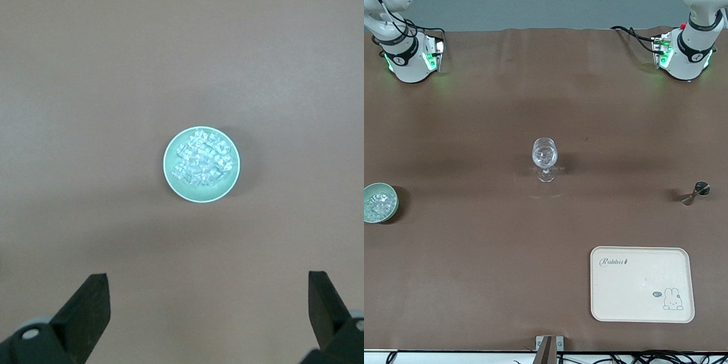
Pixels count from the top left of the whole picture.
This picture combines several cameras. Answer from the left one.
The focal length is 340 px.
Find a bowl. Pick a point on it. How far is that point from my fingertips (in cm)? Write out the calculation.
Where the fingertips would meet: pixel (209, 278), depth ≈ 16.4 cm
Bowl: pixel (169, 177), depth ≈ 60.3 cm
Ahead = object depth - fingertip depth = 60.3 - 16.4 = 43.9 cm
Right of the fingertips ≈ -9.9 cm
Down from the fingertips ≈ -2.1 cm
Straight-line distance = sqrt(ahead^2 + right^2 + down^2) = sqrt(43.9^2 + (-9.9)^2 + (-2.1)^2) = 45.1 cm
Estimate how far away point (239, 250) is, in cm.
65.9
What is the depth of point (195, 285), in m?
0.666
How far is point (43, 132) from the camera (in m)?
0.641
